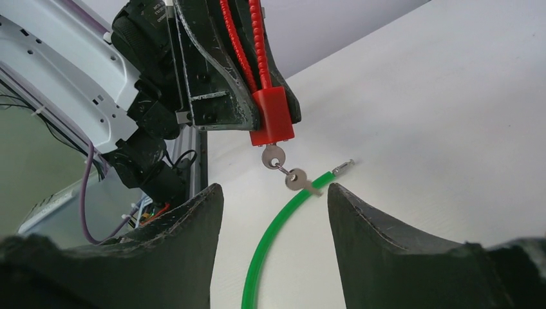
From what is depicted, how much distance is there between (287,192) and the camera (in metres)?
0.404

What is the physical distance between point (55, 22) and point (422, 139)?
0.443 meters

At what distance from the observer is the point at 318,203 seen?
0.364 m

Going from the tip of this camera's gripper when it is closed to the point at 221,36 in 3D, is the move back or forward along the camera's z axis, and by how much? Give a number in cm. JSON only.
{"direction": "forward", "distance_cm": 4.7}

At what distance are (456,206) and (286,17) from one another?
0.596 metres

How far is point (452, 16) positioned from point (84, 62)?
2.178 feet

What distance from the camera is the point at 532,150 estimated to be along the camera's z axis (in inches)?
11.42

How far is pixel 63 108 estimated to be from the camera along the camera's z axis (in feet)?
1.217

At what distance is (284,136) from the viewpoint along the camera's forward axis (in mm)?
156

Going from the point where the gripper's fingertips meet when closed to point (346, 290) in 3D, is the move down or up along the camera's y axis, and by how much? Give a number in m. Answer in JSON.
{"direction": "down", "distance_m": 0.036}

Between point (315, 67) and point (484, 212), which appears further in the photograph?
point (315, 67)

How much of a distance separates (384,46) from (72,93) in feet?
1.908

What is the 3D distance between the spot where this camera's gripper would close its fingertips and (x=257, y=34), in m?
0.085

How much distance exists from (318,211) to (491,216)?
0.585 ft

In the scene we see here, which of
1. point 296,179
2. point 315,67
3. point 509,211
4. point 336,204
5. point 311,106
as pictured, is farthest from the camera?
point 315,67

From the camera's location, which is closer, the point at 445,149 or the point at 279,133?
the point at 279,133

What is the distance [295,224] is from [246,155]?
205mm

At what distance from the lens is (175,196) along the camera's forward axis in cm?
49.8

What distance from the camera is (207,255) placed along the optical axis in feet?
0.376

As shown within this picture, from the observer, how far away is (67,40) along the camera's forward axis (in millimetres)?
291

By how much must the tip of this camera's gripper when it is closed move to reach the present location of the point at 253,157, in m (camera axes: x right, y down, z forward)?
(-0.040, -0.013, 0.361)

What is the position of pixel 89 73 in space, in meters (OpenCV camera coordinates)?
(-0.210, -0.092, 0.309)

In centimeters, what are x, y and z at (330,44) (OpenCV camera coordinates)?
(15.1, -30.2, 75.7)

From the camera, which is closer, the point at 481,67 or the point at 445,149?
the point at 445,149

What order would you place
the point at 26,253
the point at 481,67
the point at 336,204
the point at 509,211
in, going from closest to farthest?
the point at 26,253
the point at 336,204
the point at 509,211
the point at 481,67

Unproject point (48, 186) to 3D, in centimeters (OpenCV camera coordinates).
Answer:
(-88.3, 12.2, 106.7)

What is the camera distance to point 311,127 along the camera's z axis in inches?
19.61
